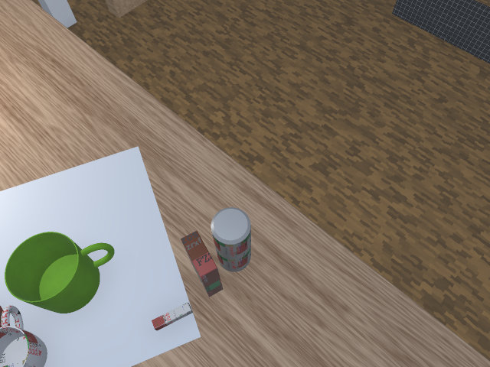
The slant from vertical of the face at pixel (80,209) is 90°.
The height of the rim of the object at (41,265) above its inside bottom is 3.5 inches.
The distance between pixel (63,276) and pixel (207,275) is 10.2 inches.
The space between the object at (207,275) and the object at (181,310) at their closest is 1.2 inches.
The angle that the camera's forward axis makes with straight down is 29°.
